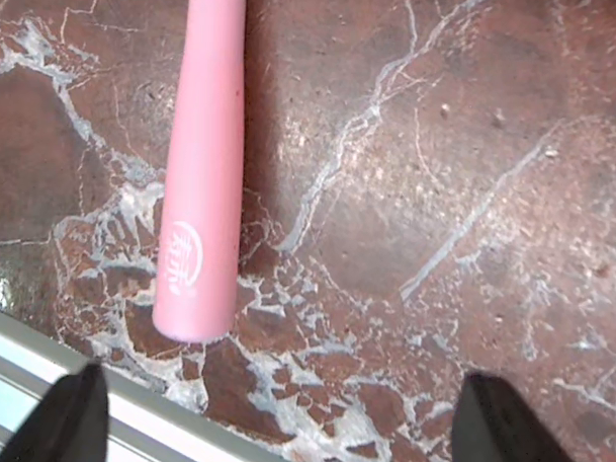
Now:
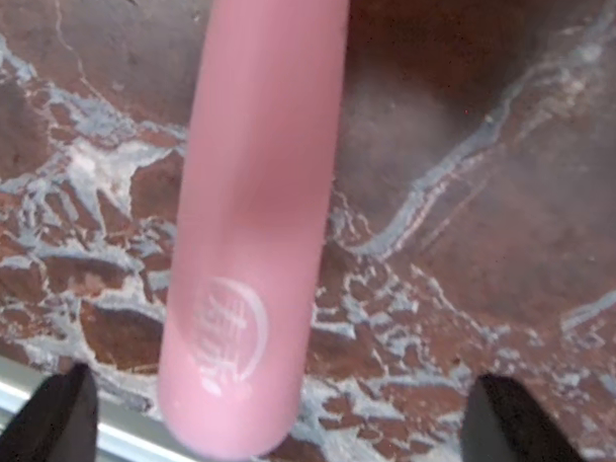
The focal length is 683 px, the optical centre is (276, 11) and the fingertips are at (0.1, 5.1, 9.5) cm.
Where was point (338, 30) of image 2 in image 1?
[235, 92]
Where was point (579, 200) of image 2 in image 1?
[390, 202]
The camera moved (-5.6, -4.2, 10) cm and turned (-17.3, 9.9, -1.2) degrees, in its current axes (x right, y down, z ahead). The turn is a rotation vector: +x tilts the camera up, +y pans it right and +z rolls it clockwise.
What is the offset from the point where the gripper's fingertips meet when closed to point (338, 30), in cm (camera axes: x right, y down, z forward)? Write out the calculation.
Same point in image 1: (235, 92)
Lens distortion: small
With the camera's turn undone = (235, 92) rotated by (17.3, -9.9, 1.2) degrees = (113, -119)
Shift in x = 113 - 338 = -225 px
Pixels from centre = 113 - 276 = -163 px
Depth = (focal length * move right - pixels from centre * move ahead) / shift = (683 * (-5.6) - (-163) * 10) / (-225) = (-3824.8 - (-1630)) / (-225) = -2194.8 / (-225) = 9.8 cm
Right of the camera = (x - centre x) * depth / focal length = (338 - 276) * 9.8 / 683 = 0.9 cm
Down from the camera = (y - centre y) * depth / focal length = (30 - 11) * 9.8 / 683 = 0.3 cm
From the fingertips = (right, down, depth) - fingertips = (0.9, 0.3, 9.8) - (0.1, 5.1, 9.5) = (0.8, -4.8, 0.3) cm
If I closed now, would that point be between the fingertips? no
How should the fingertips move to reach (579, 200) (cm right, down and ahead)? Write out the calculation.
Same point in image 1: (390, 202)
Lens distortion: small
With the camera's turn undone = (390, 202) rotated by (17.3, -9.9, 1.2) degrees = (266, -10)
Shift in x = 266 - 579 = -313 px
Pixels from centre = 266 - 276 = -10 px
Depth = (focal length * move right - pixels from centre * move ahead) / shift = (683 * (-5.6) - (-10) * 10) / (-313) = (-3824.8 - (-100)) / (-313) = -3724.8 / (-313) = 11.9 cm
Right of the camera ~ 5.3 cm
Down from the camera ~ 3.1 cm
From the fingertips = (right, down, depth) - fingertips = (5.3, 3.1, 11.9) - (0.1, 5.1, 9.5) = (5.2, -2.0, 2.4) cm
If I closed now, would that point be between the fingertips? no
